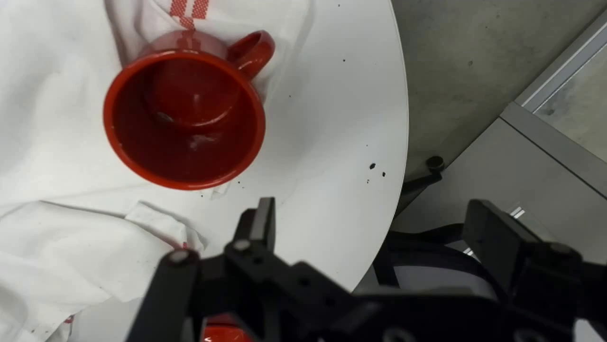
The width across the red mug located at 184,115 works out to 9.5 centimetres.
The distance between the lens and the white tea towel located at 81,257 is 37.1 centimetres.
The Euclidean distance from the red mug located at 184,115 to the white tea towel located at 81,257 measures 20.9 centimetres.
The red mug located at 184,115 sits 29.5 centimetres from the camera.
